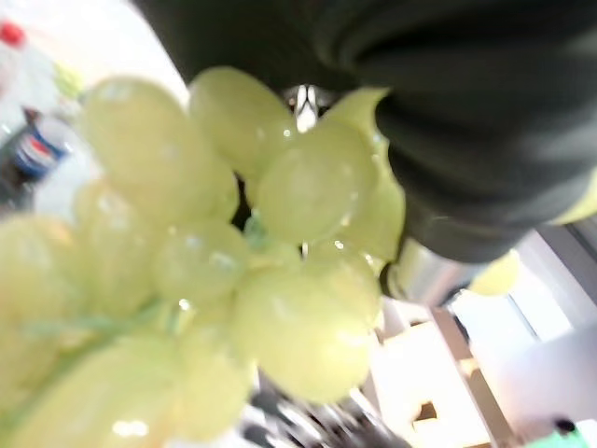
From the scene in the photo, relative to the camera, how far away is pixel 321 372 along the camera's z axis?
0.071 meters

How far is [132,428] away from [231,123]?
0.239 ft

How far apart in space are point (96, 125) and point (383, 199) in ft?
0.244

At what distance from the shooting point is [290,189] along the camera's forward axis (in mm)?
74

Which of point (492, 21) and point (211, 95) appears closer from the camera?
point (492, 21)

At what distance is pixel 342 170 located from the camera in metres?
0.070

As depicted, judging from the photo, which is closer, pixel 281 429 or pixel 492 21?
pixel 492 21

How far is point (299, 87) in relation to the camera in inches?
2.91

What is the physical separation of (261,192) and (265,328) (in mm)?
36

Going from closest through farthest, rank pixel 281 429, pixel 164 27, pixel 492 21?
pixel 492 21
pixel 164 27
pixel 281 429

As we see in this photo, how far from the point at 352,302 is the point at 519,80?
2.42 inches

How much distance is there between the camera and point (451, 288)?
9.2 cm

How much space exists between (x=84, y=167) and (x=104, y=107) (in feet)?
2.435

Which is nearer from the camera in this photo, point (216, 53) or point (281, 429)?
point (216, 53)

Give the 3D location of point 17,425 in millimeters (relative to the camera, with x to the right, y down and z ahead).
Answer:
(-62, 40, 62)

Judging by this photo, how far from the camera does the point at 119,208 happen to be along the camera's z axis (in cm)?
7.1

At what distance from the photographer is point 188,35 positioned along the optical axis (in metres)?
0.063

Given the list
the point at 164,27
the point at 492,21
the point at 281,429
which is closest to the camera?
the point at 492,21

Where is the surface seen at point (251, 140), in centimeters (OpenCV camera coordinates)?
(-1.3, -2.5, 7.3)

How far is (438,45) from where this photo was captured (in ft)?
0.142

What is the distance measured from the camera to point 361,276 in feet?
0.315

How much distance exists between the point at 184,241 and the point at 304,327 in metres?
0.038

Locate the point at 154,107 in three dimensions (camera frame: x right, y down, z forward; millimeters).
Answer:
(-34, -30, 67)
